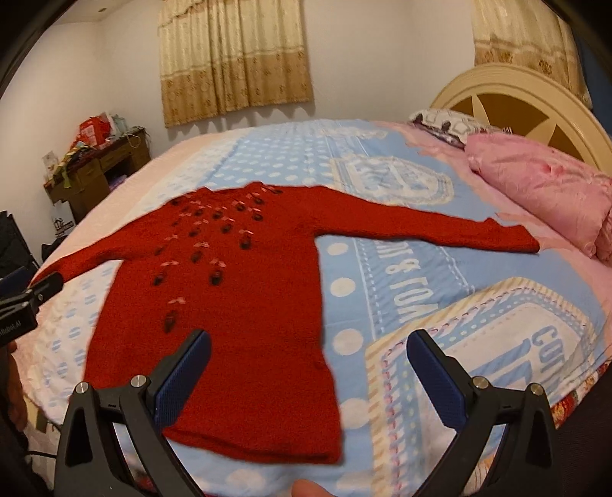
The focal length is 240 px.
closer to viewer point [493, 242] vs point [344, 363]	point [344, 363]
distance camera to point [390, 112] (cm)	193.0
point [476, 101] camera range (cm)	87.4
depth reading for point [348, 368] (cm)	20.9
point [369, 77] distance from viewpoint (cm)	170.1
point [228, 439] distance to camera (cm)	16.4
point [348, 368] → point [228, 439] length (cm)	13.5
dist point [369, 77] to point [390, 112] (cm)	42.8
